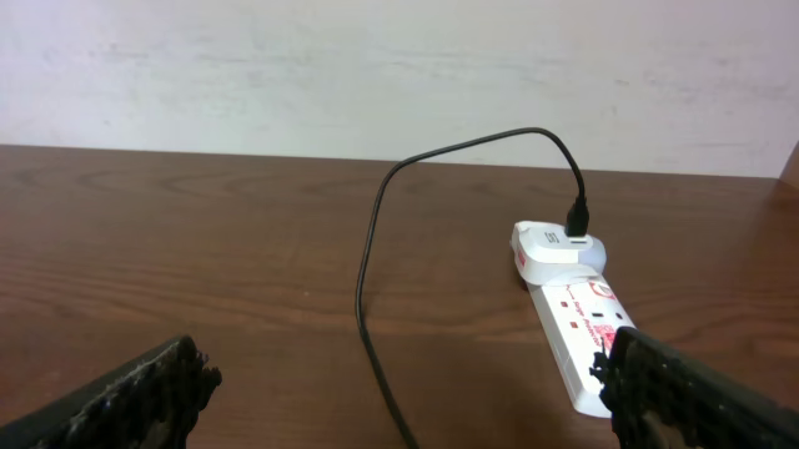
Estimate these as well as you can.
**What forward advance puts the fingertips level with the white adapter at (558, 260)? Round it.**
Around 8 inches to go.

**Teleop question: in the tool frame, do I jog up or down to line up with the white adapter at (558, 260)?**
Move the gripper down.

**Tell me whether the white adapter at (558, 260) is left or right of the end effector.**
It's right for the white adapter at (558, 260).

